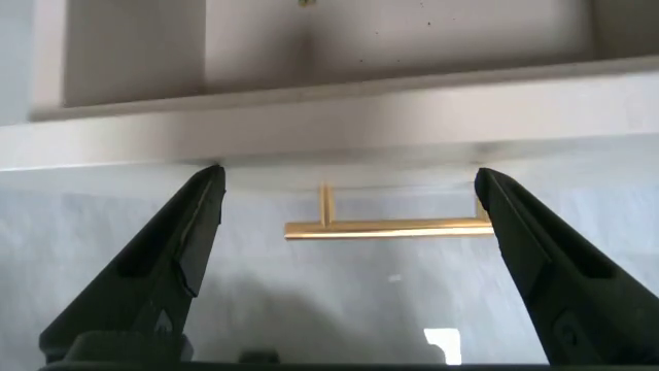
Query: If I'm looking through this camera, how far away is the point at column 216, row 169?
Result: around 13.1 centimeters
